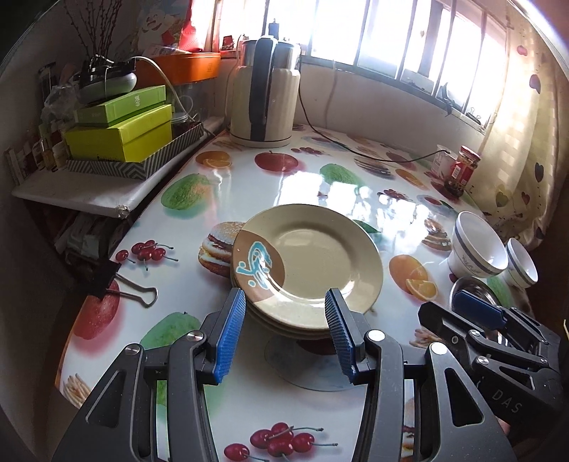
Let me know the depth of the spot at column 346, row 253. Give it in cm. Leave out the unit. 22.2
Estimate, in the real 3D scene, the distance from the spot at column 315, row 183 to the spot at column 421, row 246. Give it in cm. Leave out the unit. 19.9
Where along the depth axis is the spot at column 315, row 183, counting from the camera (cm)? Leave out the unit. 35.5
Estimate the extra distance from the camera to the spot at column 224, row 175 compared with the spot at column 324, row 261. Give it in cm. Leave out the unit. 12.8
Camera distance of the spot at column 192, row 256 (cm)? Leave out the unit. 22.6
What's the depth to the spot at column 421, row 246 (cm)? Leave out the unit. 28.3
